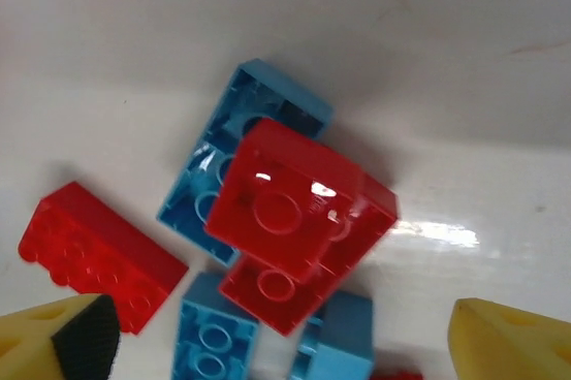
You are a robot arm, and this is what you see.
Question: which is farther from the gripper fingertips, the blue lego at pixel (215,342) or the light-blue lego at pixel (332,367)?
A: the blue lego
B: the light-blue lego
Answer: A

Question: If the gripper's fingertips can go 0.14 m, is the red lego at pixel (91,251) too far away to reach in a straight line?
A: No
B: Yes
Answer: A

